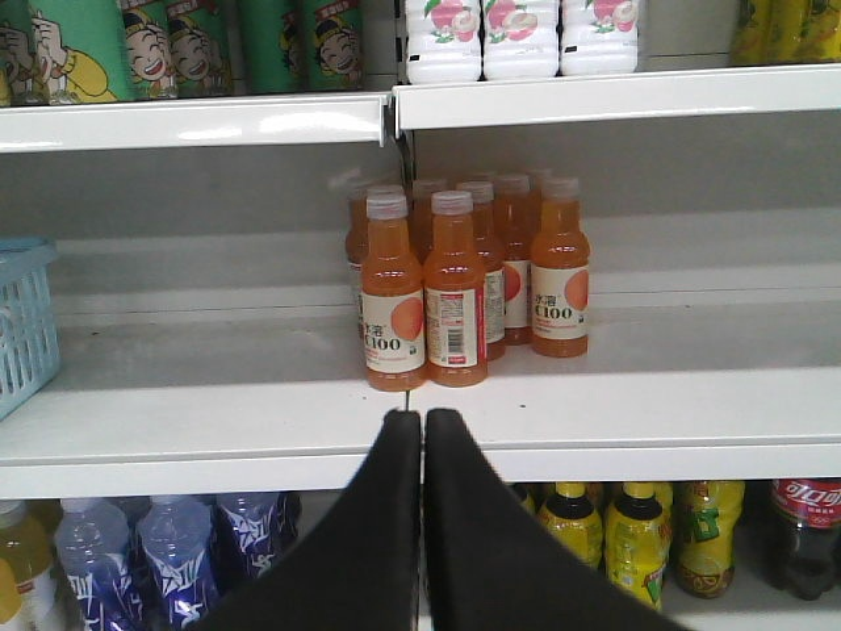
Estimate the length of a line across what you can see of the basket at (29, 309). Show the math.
True size ≈ 16.8 cm
Edge pixels: (29, 238), (29, 396)
Apparent size = 396 − 238 = 158 px
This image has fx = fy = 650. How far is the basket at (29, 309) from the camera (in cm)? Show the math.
Distance = focal length × true size ÷ apparent size = 650 × 16.8 ÷ 158 = 69.1 cm
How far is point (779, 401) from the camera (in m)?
0.610
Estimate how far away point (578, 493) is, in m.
0.662
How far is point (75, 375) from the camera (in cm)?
73.9
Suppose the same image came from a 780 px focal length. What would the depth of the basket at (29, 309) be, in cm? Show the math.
Distance = focal length × true size ÷ apparent size = 780 × 16.8 ÷ 158 = 82.9 cm
